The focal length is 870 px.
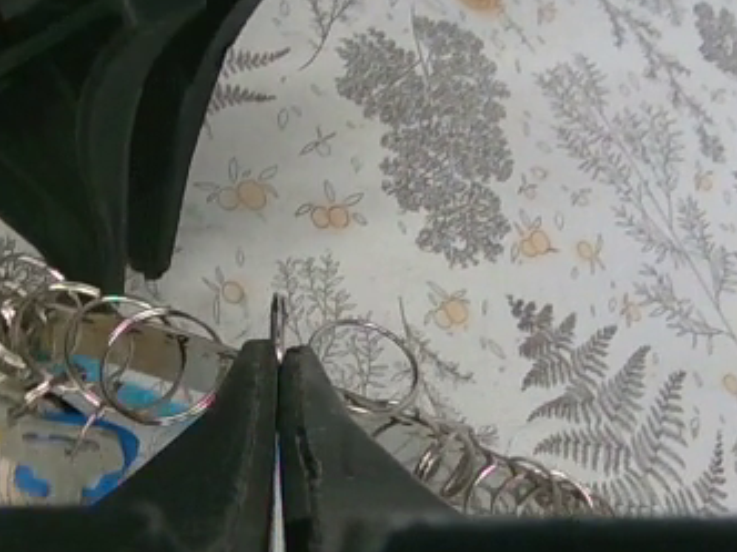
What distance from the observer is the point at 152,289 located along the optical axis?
11.92 inches

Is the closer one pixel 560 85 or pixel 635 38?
pixel 560 85

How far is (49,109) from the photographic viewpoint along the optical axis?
20.2 centimetres

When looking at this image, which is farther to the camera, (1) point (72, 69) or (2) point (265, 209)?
(2) point (265, 209)

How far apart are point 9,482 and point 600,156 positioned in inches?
11.94

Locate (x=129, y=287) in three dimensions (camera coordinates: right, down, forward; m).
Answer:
(-0.084, 0.004, 0.298)

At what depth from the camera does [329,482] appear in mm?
87

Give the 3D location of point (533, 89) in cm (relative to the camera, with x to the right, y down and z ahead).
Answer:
(7.9, -9.0, 42.7)

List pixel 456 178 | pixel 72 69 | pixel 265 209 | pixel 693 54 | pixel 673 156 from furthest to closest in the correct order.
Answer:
pixel 693 54 → pixel 673 156 → pixel 456 178 → pixel 265 209 → pixel 72 69

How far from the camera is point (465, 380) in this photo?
0.34 meters

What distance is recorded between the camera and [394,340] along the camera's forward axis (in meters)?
0.34

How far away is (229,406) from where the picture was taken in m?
0.11

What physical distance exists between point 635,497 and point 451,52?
21.3 centimetres

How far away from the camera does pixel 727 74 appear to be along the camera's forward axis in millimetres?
498

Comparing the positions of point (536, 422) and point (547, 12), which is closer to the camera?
point (536, 422)

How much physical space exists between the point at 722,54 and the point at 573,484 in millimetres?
291

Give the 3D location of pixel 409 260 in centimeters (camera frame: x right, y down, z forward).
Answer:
(1.6, -0.6, 35.6)

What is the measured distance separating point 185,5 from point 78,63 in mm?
28

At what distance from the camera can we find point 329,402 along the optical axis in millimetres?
114

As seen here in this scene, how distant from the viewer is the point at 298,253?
0.34 meters

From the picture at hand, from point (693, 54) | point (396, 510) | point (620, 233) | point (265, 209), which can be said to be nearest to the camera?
point (396, 510)

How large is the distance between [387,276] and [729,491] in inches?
6.72

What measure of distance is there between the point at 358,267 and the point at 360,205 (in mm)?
28
